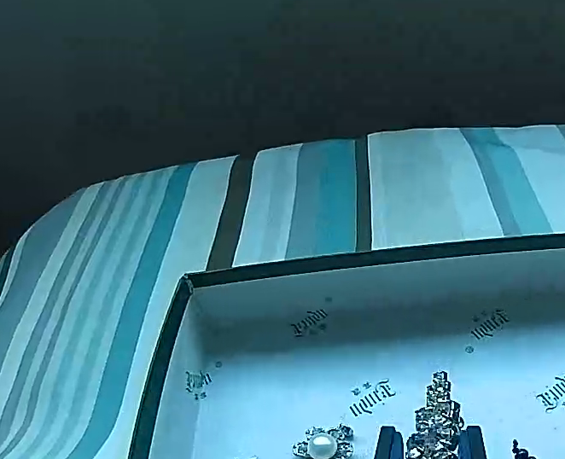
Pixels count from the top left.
Checking: how far is the rhinestone hair clip near (433, 447) from my camera right now? (Unit: cm) No need to be exact. Format: JSON Answer: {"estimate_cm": 11}
Estimate how far from the lens the pearl flower brooch near (325, 451) is. (Unit: cm) No need to be exact. Format: JSON Answer: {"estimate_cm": 17}
Tell me if the white shallow box lid near (517, 310) is beyond 10 centimetres from the camera. Format: JSON Answer: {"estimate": true}
Identify whichever of the spot at pixel (371, 258) and the striped teal cloth near (5, 404) lies farther from the camera. Format: JSON Answer: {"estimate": "striped teal cloth near (5, 404)"}
What's the camera's distance to the spot at pixel (284, 353)? (Unit: cm) No need to be exact. Format: JSON Answer: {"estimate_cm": 22}
